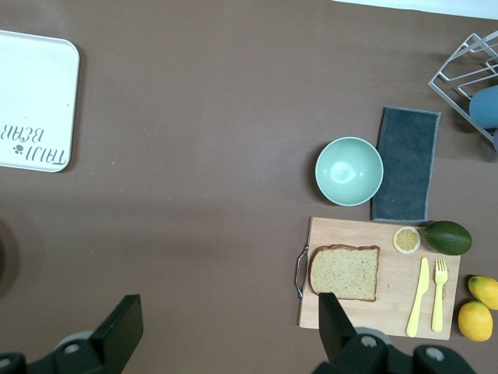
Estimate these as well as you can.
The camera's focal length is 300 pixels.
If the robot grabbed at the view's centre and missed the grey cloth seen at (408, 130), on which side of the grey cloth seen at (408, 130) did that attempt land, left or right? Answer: left
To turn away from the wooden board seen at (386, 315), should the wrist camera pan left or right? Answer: left
